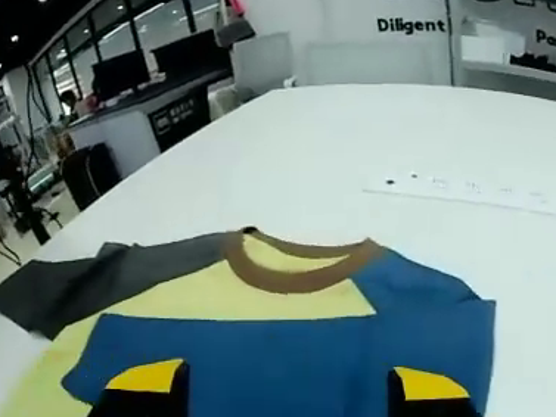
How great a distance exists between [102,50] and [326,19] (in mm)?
3664

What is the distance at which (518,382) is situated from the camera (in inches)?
4.96

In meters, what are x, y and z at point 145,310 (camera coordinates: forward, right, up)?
(0.246, -0.118, -0.088)

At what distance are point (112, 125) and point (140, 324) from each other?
2.161 m

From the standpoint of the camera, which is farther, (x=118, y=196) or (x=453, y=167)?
(x=118, y=196)

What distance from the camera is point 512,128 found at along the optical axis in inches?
17.23

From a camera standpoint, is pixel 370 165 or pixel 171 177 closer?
pixel 370 165

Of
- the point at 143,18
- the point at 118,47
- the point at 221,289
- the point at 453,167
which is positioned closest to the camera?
the point at 221,289

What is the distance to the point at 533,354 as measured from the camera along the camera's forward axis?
0.136 meters

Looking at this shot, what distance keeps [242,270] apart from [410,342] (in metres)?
0.152

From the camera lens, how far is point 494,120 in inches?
18.91

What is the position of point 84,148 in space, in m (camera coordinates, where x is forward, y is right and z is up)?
(2.118, -1.544, 0.507)

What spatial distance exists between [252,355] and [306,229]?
0.146 metres

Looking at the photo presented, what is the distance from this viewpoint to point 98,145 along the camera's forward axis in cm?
204.1

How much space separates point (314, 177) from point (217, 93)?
1865mm

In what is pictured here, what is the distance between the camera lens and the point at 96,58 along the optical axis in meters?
3.919

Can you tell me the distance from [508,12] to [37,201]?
17.870 feet

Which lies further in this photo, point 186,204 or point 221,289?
point 186,204

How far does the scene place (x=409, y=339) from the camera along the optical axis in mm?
175

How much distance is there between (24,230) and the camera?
2.668m

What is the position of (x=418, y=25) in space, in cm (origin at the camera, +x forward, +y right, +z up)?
(189.8, 105.1, 141.0)

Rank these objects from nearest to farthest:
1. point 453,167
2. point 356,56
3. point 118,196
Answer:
point 453,167
point 118,196
point 356,56

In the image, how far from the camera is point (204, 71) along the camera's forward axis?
7.988 feet
